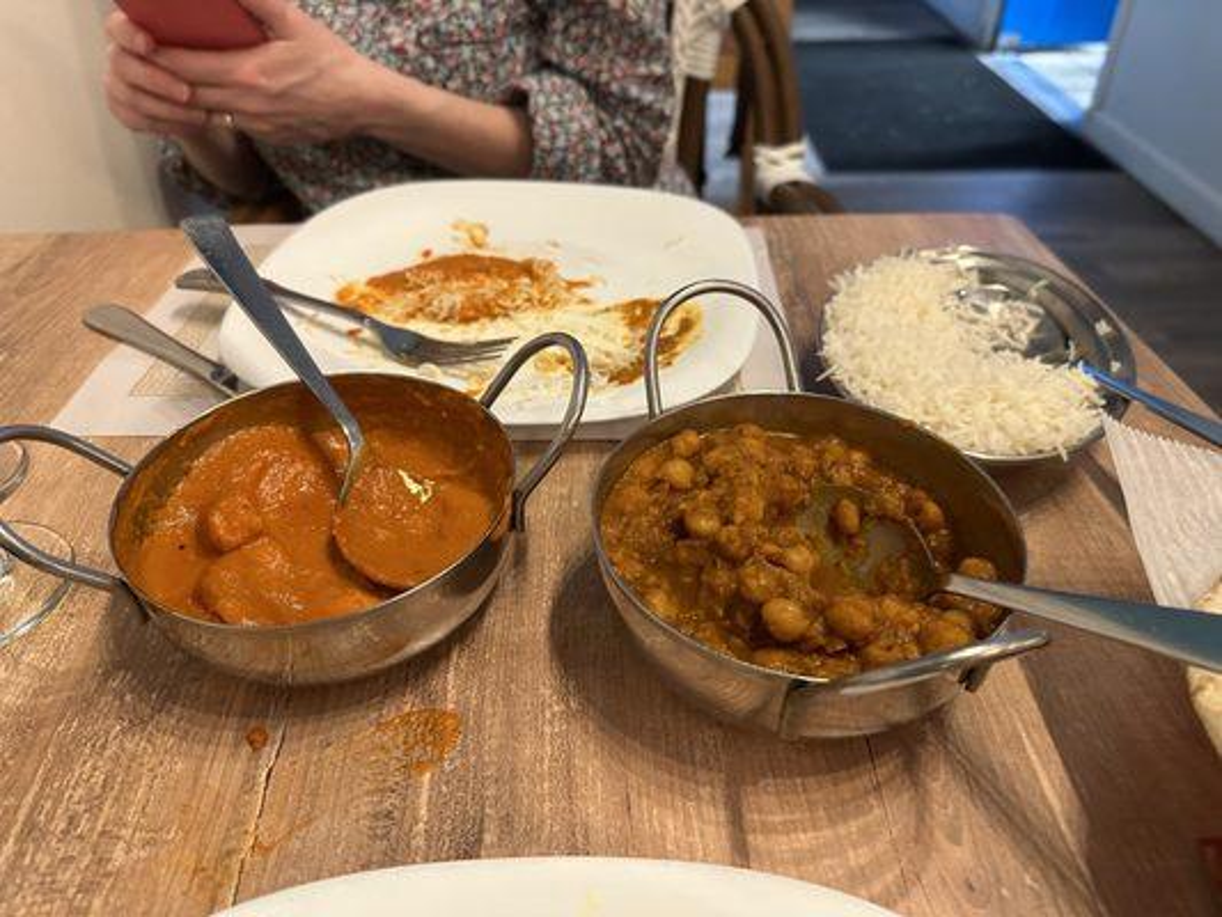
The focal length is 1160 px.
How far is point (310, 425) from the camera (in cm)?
48.1
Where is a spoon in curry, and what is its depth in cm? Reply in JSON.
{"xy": [310, 372], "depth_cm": 47.0}
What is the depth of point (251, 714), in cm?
43.3
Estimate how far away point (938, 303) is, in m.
0.597
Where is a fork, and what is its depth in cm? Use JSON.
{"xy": [381, 331], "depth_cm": 58.9}
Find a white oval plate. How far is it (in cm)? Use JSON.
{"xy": [519, 228], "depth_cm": 69.2}
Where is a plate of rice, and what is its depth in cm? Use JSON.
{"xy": [975, 351], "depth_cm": 57.0}
